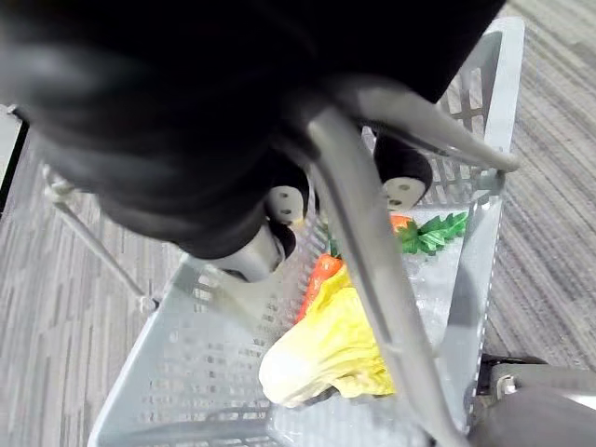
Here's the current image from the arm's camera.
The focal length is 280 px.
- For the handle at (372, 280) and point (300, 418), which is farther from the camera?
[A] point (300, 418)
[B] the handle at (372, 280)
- A
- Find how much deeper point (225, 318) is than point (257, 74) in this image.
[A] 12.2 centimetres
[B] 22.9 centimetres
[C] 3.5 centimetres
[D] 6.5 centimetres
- B
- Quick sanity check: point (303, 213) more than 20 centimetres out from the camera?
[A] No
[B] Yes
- A
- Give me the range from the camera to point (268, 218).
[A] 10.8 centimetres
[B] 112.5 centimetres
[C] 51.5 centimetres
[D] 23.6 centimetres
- A
